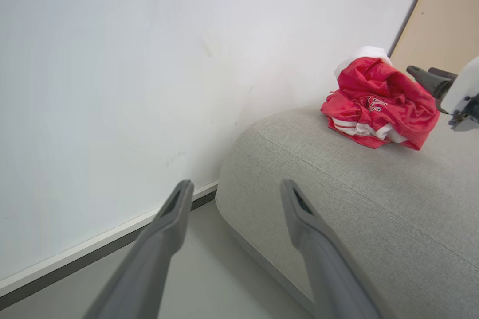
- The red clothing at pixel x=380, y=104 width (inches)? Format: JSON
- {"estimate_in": 7.5}
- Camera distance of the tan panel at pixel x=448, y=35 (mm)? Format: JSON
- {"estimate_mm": 886}
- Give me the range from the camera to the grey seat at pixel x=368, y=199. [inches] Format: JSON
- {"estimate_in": 12.1}
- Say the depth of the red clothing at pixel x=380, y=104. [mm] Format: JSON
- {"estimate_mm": 364}
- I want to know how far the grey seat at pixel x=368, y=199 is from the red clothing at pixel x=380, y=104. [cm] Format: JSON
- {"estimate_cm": 17.3}
